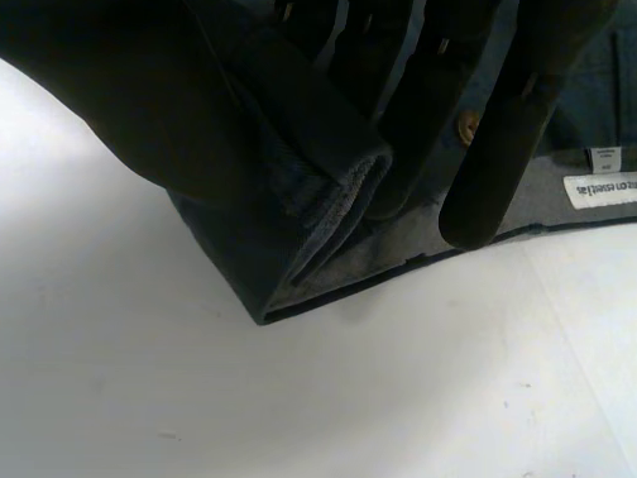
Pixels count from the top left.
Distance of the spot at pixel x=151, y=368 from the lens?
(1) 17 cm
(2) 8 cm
1

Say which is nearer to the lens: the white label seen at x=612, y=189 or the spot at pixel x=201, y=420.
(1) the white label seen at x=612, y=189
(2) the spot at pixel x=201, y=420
2

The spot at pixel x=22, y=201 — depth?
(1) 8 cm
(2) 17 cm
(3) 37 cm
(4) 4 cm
2

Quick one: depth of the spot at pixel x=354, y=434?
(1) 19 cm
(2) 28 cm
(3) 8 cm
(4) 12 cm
1

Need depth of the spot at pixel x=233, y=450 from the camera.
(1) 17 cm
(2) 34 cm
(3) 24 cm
1

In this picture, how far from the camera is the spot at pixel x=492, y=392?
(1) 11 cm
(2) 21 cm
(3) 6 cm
2

